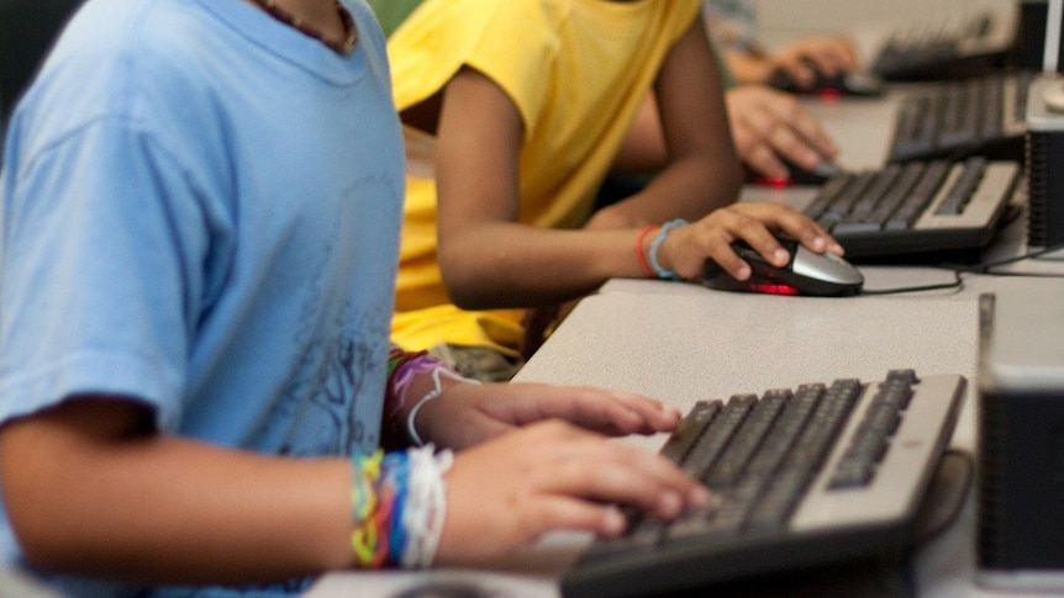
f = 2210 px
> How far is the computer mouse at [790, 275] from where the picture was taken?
1.56 m
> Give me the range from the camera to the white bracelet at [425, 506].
1.02 m
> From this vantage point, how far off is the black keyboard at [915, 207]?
1.72 m
